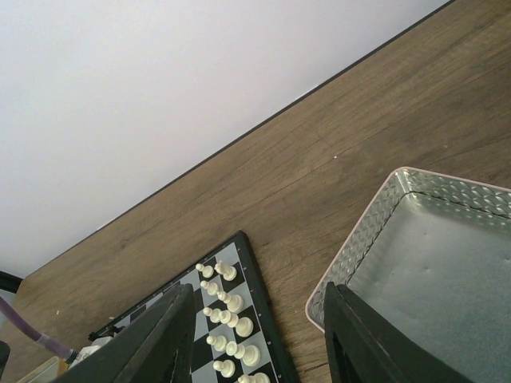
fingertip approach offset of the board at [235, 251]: 26 cm
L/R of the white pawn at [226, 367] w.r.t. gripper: Left
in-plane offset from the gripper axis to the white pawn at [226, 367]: Left by 3 cm, down by 22 cm
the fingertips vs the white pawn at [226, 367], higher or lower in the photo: Higher
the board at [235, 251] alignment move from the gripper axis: Left by 3 cm, down by 17 cm
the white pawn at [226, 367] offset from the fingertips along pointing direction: 14 cm
